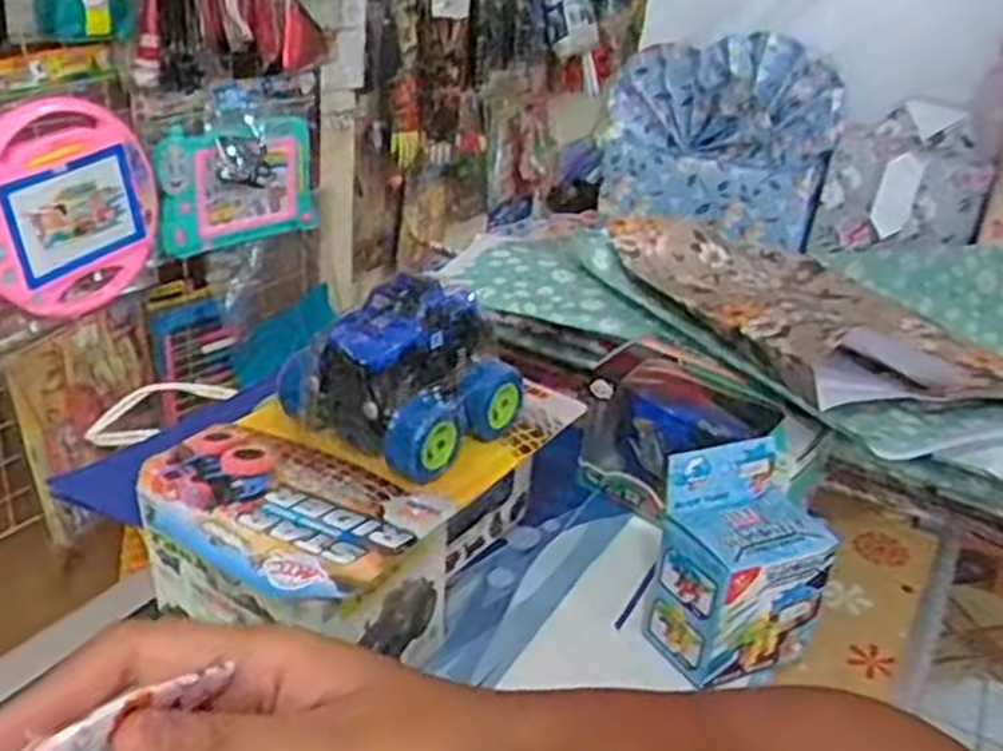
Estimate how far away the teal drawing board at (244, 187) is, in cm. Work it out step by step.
Edges: (157, 184), (311, 184)
Actual size ≈ 24.6 cm
Size in the image = 311 - 157 = 154 px
Focal length ≈ 930 px
Depth = focal length × actual size / size in the image = 930 × 24.6 / 154 = 148.6 cm
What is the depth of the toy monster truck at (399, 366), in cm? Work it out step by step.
Edges: (311, 426), (471, 294)
Actual size ≈ 10.3 cm
Size in the image = √((471 - 311)² + (426 - 294)²) = 207 px
Depth = focal length × actual size / size in the image = 930 × 10.3 / 207 = 46.3 cm
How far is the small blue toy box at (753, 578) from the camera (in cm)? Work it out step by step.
Edges: (739, 440), (739, 677)
Actual size ≈ 12.2 cm
Size in the image = 677 - 440 = 237 px
Depth = focal length × actual size / size in the image = 930 × 12.2 / 237 = 47.9 cm
